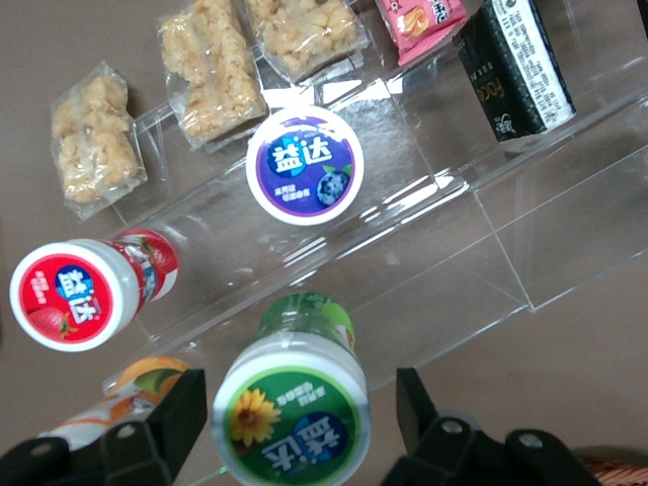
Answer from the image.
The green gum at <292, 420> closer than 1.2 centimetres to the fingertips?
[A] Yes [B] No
[B] No
